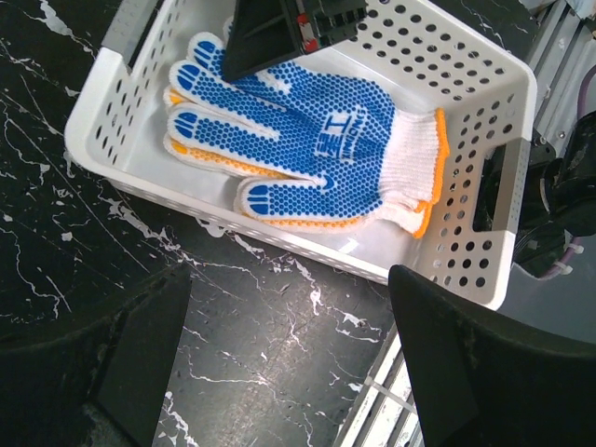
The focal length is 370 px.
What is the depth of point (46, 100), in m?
0.25
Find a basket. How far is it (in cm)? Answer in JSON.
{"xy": [433, 62], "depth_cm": 31.8}
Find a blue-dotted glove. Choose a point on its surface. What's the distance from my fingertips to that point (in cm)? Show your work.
Where the fingertips would meet: at (289, 272), depth: about 14.9 cm
Blue-dotted glove: at (365, 158), depth: about 29.4 cm
Forward = object depth - fingertip depth = 29.4 - 14.9 = 14.5 cm
Right of the fingertips: about 6.1 cm
Down from the fingertips: about -7.3 cm
Distance = sqrt(forward^2 + right^2 + down^2) = sqrt(14.5^2 + 6.1^2 + (-7.3)^2) = 17.3 cm
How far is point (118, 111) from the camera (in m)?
0.22
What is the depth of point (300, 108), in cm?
27.7
